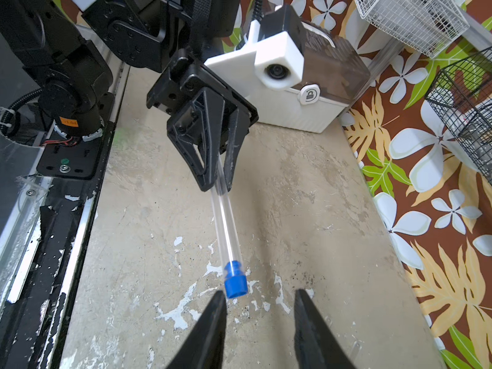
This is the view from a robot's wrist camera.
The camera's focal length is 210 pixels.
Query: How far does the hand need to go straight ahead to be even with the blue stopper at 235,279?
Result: 3.2 cm
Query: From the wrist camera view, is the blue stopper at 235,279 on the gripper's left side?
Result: yes
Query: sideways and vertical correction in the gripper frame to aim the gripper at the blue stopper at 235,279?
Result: 1.7 cm to the left / 2.3 cm down
